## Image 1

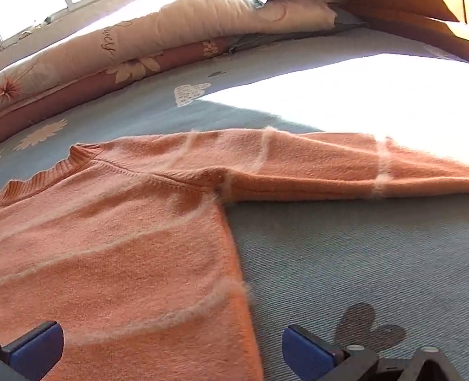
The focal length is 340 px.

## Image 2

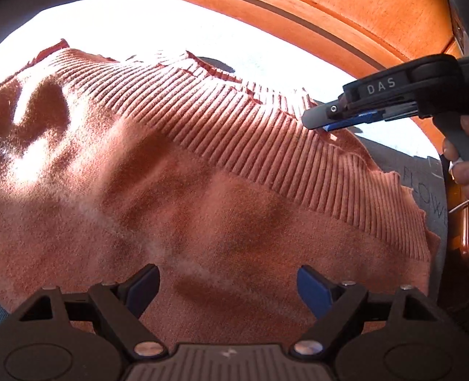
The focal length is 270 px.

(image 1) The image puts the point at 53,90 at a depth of 84.5 centimeters.
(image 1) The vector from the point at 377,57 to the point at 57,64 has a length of 77.4 centimeters.
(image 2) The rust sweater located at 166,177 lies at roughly 19.0 centimeters from the camera.
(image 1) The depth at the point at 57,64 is 79.6 centimeters.
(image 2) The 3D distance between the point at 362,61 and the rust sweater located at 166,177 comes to 31.6 centimeters.
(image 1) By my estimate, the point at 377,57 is 56.7 centimeters from the camera.
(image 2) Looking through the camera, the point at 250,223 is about 18.7 centimeters away.
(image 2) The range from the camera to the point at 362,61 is 32.4 centimeters.
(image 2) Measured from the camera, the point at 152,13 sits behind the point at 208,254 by 15.4 centimeters.
